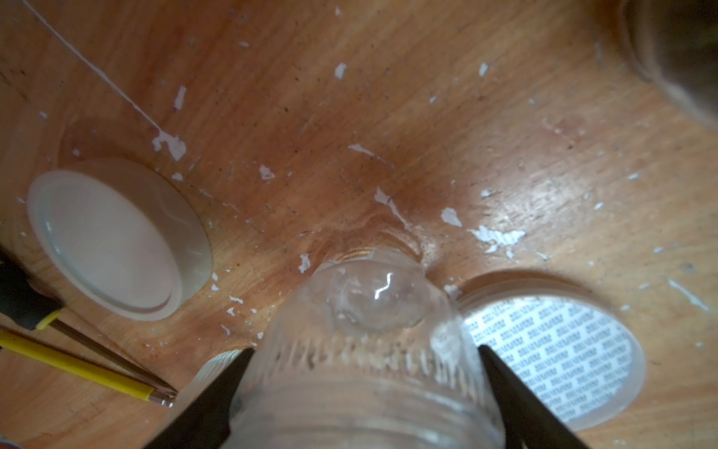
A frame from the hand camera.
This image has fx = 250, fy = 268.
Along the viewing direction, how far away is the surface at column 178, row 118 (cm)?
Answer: 10.5 cm
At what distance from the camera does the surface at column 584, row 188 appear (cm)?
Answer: 8.8 cm
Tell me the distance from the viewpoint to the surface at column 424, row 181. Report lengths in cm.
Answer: 9.7 cm
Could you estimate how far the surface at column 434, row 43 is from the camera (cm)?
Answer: 7.9 cm
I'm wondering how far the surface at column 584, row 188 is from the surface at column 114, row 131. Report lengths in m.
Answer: 0.193 m
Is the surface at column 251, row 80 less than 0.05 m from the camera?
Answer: no
